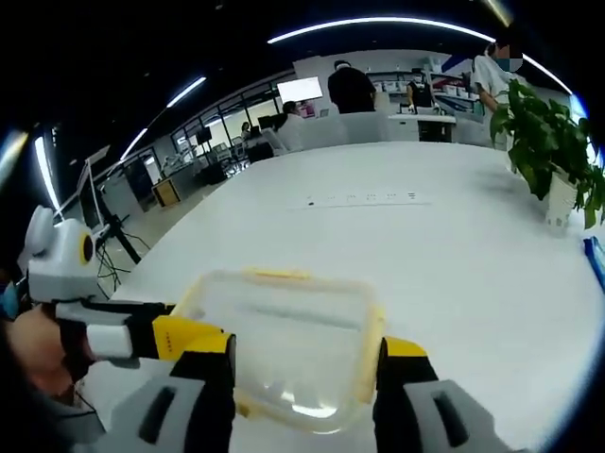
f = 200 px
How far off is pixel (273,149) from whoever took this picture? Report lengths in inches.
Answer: About 90.3 in.
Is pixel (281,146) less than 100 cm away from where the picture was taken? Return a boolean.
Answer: False
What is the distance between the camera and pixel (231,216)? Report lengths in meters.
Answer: About 0.487 m.
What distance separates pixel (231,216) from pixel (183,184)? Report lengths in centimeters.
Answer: About 479.3 cm.
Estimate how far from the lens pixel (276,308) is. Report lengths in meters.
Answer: About 0.213 m.
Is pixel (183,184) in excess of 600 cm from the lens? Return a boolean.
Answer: False
